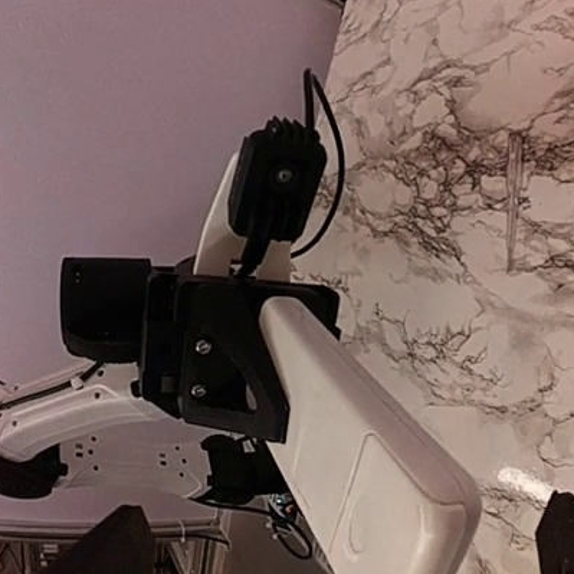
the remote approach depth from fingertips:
33 millimeters
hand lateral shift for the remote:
right: 1 millimeter
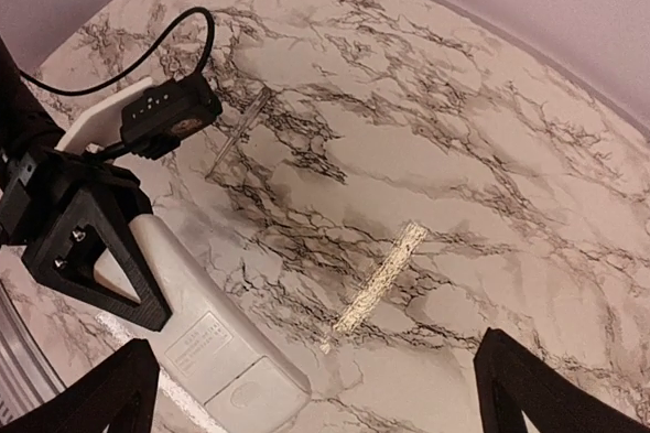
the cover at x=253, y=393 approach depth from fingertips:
39 millimeters
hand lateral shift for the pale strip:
right: 66 millimeters
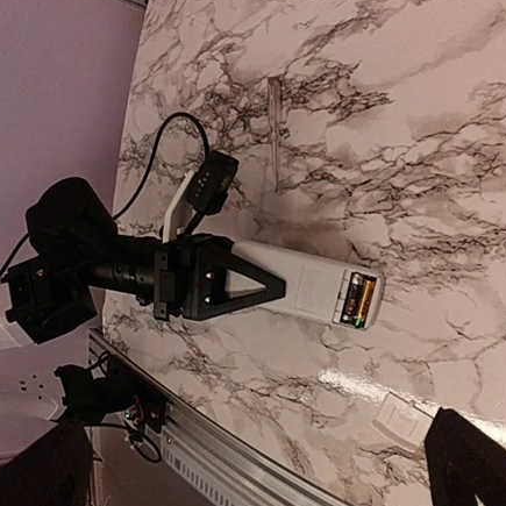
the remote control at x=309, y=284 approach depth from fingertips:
220 millimeters
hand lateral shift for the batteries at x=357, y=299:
right: 86 millimeters
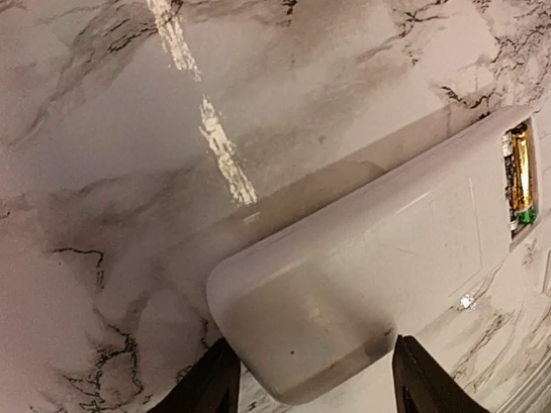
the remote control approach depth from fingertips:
9 millimeters
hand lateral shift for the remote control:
right: 19 millimeters
